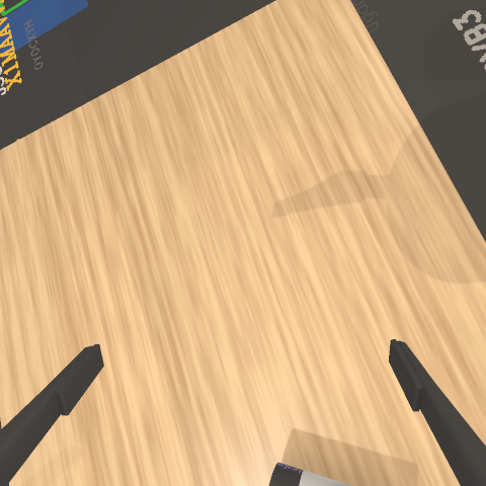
From the end effector fingertips to pixel <120, 339> it is 0.152 metres.
Along the gripper's pointing direction, pixel <80, 298> lies ahead of the fingertips by 0.123 metres.
Counting only the direction the gripper points, pixel <9, 288> is ahead of the jaw tips by 0.139 metres.
In this image, pixel <9, 288> sits on the gripper's left.
The off-center distance of pixel <80, 298> from the gripper centerline is 0.122 metres to the left.
